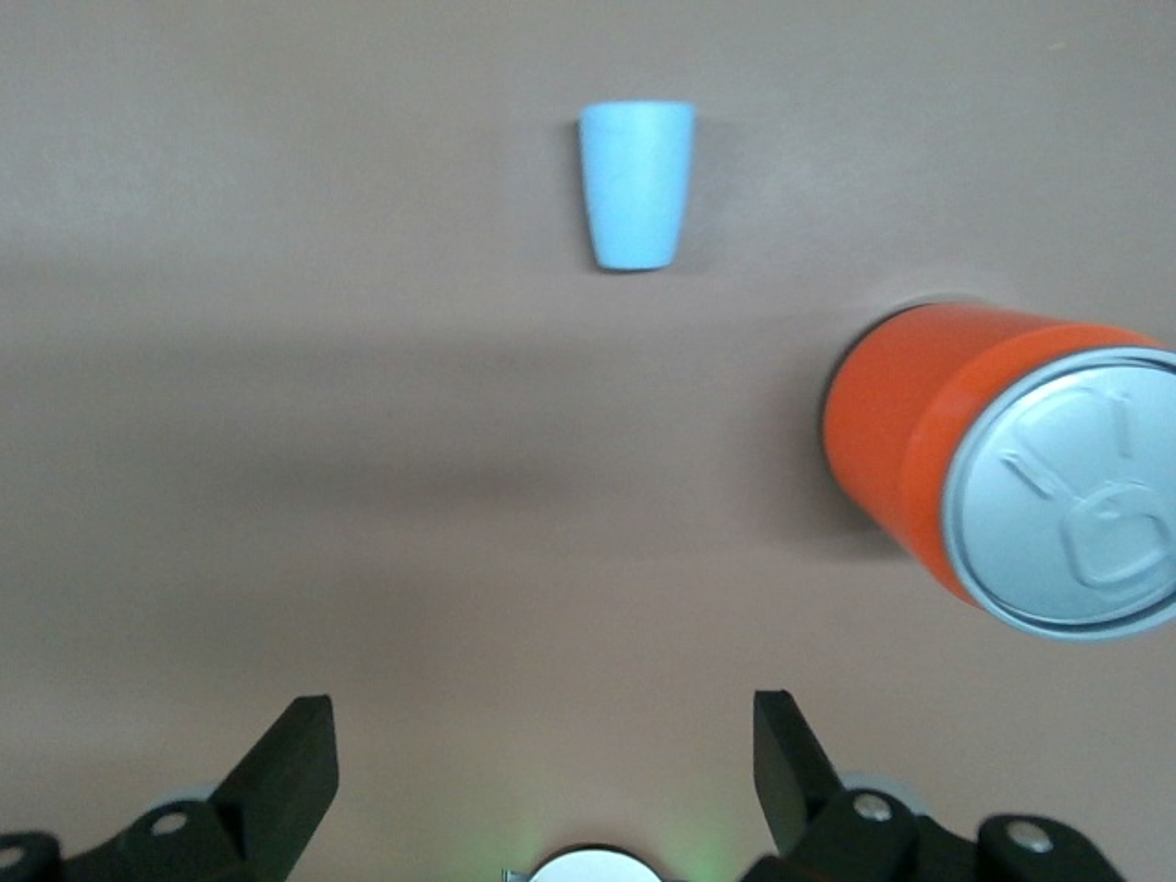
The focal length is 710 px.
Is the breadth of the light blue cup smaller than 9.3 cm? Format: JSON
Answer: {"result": true}
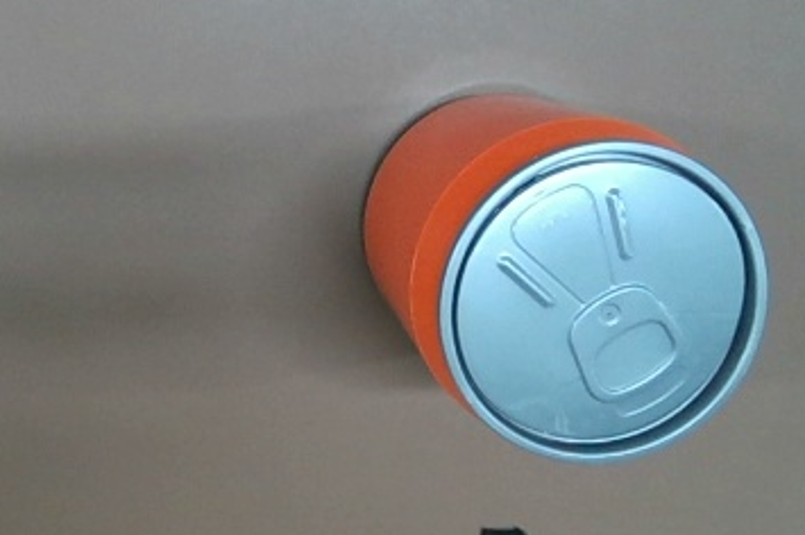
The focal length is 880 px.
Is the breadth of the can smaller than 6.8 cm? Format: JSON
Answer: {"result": false}
